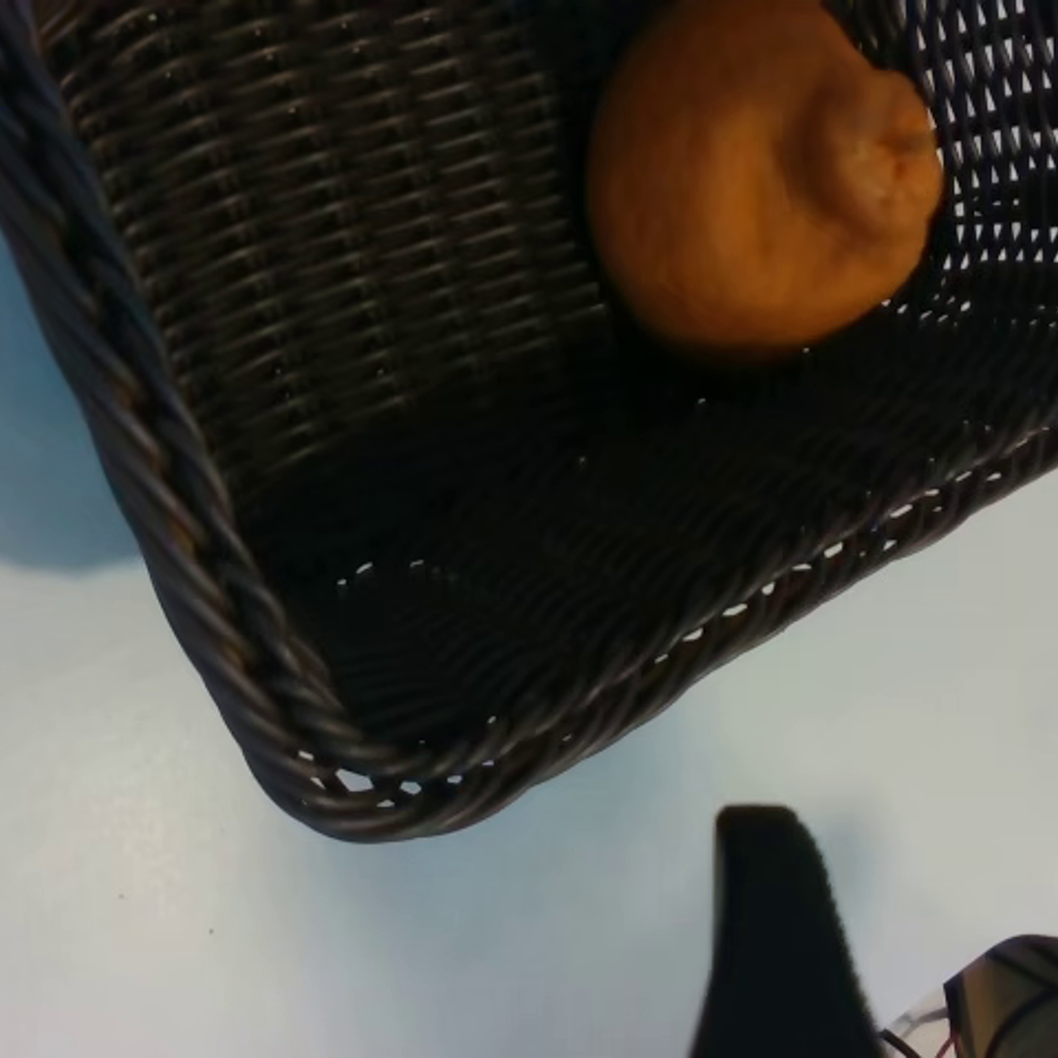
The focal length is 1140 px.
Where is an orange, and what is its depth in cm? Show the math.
Position in the image: (754, 179)
Opposite edges: (587, 178), (942, 178)
Span in the image = 942 - 587 = 355 px
Real span ~ 9.4 cm
Distance = focal length * real span / span in the image = 1140 * 9.4 / 355 = 30.2 cm
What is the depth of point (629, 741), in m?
0.37
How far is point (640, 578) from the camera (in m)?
0.26
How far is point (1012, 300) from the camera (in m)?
0.36
